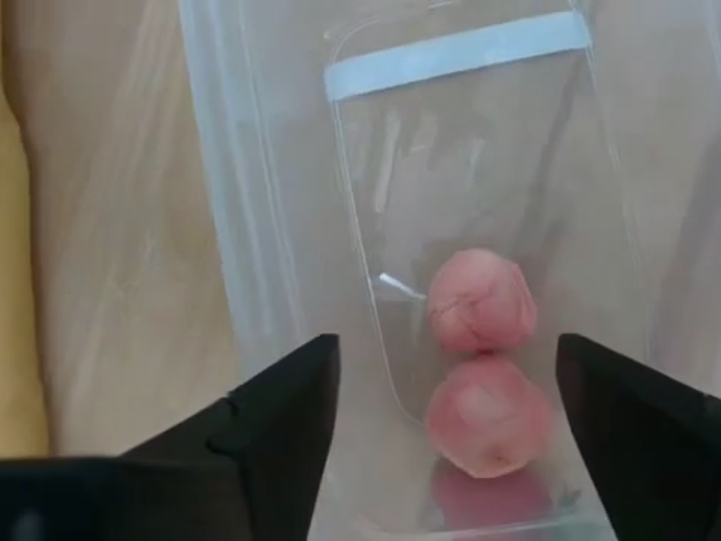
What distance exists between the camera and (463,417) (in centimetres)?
11.6

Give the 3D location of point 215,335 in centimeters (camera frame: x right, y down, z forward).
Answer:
(-4.6, 2.1, 16.1)

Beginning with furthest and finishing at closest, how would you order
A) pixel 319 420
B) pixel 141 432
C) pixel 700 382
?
pixel 141 432
pixel 700 382
pixel 319 420

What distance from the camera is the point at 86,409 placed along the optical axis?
168 mm

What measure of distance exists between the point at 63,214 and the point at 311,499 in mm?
137

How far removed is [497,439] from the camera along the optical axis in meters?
0.113

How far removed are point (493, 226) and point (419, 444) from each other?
7.0 centimetres

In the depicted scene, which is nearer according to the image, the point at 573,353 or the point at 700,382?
the point at 573,353

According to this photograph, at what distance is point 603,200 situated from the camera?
0.459 feet

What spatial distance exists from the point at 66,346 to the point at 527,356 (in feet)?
0.493

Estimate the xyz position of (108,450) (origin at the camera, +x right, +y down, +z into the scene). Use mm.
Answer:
(-82, 59, 166)

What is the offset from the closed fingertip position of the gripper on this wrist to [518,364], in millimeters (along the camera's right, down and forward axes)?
(27, 8, 35)

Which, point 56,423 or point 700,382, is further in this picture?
point 56,423

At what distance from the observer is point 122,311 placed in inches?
6.58

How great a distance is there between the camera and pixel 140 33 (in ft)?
0.556

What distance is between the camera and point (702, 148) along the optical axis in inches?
5.32

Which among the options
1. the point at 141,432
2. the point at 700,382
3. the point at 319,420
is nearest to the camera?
the point at 319,420

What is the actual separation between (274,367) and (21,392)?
0.124 metres

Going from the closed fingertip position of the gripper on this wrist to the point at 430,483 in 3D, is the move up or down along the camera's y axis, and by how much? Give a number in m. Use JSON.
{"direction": "down", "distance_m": 0.045}

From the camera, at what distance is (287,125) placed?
0.159 meters

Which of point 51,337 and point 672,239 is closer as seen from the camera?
point 672,239

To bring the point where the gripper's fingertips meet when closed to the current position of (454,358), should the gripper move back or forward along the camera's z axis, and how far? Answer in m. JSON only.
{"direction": "forward", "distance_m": 0.038}

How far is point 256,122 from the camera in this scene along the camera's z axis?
0.161 meters

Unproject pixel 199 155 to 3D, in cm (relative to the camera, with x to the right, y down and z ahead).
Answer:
(-5.2, -3.7, 16.4)

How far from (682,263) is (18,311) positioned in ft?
0.688

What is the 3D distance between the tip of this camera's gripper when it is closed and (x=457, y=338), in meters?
0.015

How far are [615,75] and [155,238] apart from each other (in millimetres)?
154
